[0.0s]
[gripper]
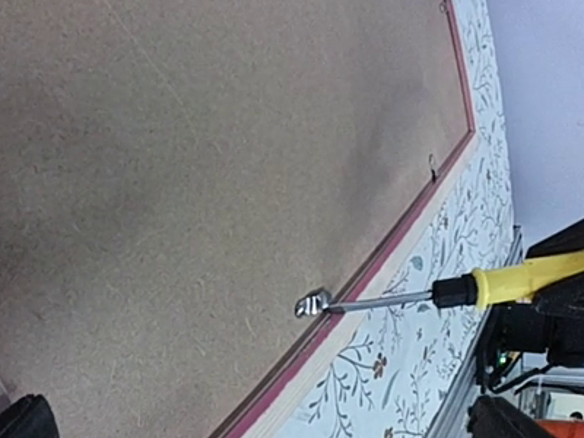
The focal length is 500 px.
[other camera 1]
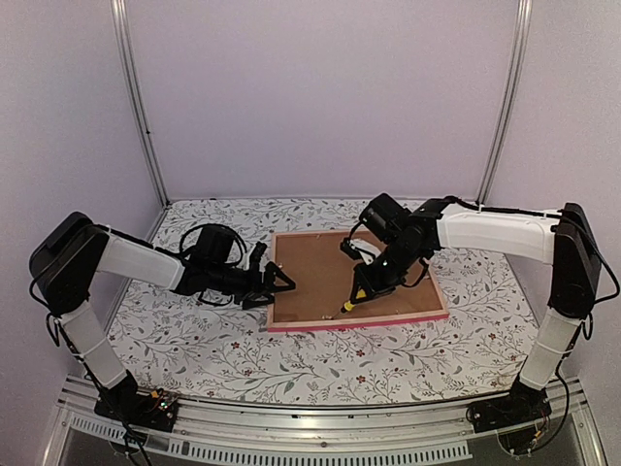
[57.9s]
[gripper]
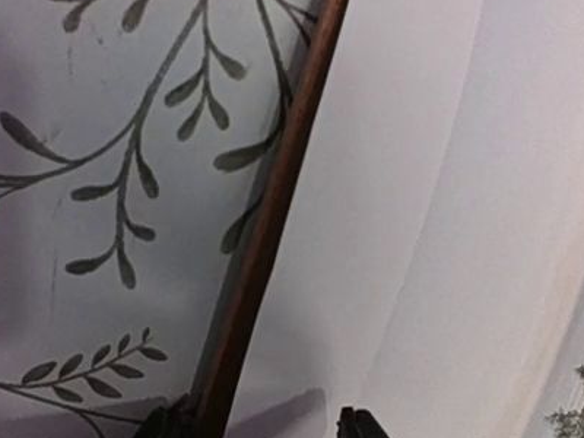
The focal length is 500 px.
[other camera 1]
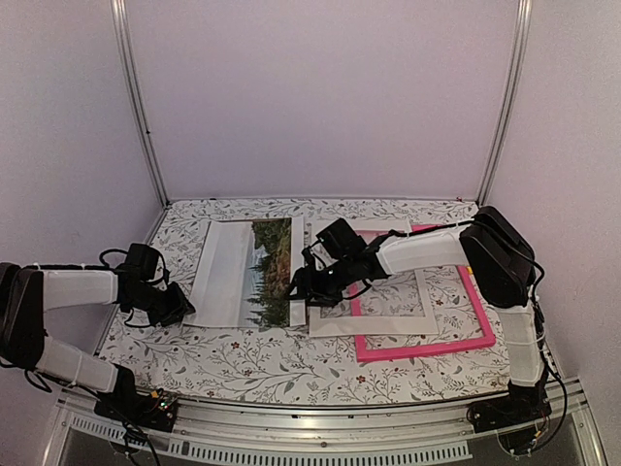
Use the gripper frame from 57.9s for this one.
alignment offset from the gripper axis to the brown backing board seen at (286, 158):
Right 0.2 in and up 1.9 in
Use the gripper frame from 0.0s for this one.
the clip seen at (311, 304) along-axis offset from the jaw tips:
3.9 in
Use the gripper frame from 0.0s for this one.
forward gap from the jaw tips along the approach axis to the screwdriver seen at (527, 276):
3.7 in
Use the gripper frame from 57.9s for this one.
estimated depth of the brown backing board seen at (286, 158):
3.8 in
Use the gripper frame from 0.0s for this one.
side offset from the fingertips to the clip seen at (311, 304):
Right 0.8 in
